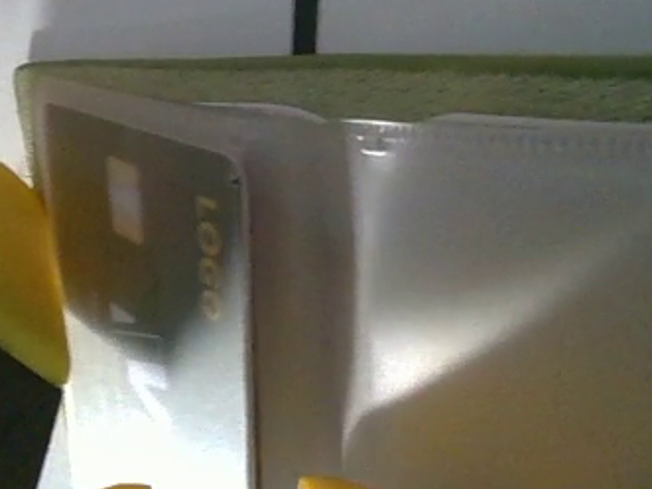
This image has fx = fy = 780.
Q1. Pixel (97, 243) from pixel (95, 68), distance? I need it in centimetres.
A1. Roughly 2.8cm.

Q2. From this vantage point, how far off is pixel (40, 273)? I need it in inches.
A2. Roughly 5.0in from the viewpoint.

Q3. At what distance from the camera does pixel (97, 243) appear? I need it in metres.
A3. The camera is 0.125m from pixel (97, 243).

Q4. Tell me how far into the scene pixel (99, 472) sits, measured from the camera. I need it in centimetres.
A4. It's roughly 14.9cm from the lens.

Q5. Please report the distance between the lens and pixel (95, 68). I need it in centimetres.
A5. The camera is 11.8cm from pixel (95, 68).

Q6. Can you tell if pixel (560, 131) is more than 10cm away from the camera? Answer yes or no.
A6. No

